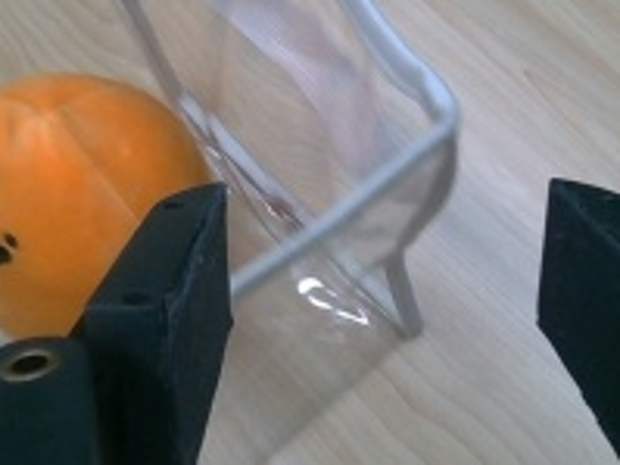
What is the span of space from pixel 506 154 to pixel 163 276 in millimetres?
333

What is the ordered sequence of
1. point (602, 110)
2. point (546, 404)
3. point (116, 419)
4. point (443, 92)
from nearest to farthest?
point (116, 419), point (443, 92), point (546, 404), point (602, 110)

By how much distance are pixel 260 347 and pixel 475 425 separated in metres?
0.111

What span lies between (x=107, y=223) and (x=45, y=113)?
0.153 ft

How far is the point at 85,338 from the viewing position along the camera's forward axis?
0.072 meters

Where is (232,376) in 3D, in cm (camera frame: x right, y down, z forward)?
(-3.9, 7.1, 34.5)

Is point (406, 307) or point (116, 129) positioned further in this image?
point (406, 307)

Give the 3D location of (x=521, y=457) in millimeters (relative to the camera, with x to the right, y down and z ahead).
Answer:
(99, 105, 322)

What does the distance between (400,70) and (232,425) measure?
0.221 metres

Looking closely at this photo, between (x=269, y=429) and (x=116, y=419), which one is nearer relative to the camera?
(x=116, y=419)

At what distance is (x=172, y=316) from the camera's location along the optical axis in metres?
0.073

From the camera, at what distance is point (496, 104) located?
0.394 meters

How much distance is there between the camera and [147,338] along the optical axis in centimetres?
7.1

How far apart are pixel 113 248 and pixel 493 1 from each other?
0.300m

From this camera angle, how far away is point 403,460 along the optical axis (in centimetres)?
32.6

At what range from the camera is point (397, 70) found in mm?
173

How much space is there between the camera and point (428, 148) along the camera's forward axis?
6.34 inches

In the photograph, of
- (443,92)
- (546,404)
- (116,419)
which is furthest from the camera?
(546,404)

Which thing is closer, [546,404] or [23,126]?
[23,126]

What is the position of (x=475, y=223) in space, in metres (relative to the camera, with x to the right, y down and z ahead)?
(0.090, -0.005, 0.367)

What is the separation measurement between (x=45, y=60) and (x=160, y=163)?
0.220 metres

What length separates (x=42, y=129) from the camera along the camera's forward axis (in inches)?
9.63

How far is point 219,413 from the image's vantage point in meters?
0.339
